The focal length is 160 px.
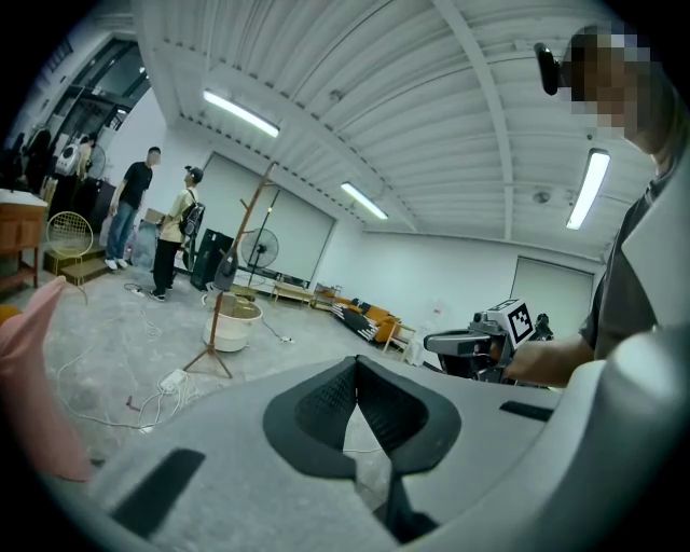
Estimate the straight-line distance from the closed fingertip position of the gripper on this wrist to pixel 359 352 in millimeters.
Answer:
2788

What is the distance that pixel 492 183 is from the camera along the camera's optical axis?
158.7 centimetres

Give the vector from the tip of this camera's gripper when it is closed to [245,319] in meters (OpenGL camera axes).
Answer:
(-0.970, -0.341, -1.193)

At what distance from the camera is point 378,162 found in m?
2.178

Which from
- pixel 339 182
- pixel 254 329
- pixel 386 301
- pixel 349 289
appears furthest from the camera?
pixel 349 289

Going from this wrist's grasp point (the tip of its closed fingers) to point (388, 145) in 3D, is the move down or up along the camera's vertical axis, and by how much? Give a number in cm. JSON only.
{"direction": "up", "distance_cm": 178.4}

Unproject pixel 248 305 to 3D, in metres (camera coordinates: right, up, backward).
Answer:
(-1.122, -0.321, -1.594)

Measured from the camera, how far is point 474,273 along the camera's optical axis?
2729 millimetres

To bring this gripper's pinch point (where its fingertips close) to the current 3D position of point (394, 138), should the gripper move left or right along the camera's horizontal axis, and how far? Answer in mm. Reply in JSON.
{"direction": "right", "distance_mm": 522}

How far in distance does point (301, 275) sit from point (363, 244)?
210.0 centimetres

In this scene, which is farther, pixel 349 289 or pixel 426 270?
pixel 349 289

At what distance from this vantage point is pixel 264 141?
2.338 m

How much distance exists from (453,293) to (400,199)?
213.5 cm

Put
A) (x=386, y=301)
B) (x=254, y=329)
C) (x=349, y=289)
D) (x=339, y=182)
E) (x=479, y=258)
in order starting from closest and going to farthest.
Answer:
(x=254, y=329) → (x=479, y=258) → (x=339, y=182) → (x=386, y=301) → (x=349, y=289)

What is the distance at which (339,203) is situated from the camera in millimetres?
4253

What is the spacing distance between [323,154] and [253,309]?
2651 millimetres

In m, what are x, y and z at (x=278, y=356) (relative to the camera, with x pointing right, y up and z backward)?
(-0.825, -0.911, -1.655)

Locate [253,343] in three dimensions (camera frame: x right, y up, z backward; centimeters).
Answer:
(-114.7, -79.1, -167.5)

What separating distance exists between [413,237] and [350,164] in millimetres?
2429

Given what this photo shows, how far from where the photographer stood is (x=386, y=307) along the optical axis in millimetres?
3861

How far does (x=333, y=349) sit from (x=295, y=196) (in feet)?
11.917

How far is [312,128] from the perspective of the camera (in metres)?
1.676

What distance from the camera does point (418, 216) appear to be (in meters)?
3.346

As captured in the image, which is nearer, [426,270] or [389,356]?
[389,356]

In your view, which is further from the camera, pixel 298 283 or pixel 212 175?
pixel 298 283

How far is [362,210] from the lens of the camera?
4.209 metres

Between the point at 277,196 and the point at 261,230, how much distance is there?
1.140 metres
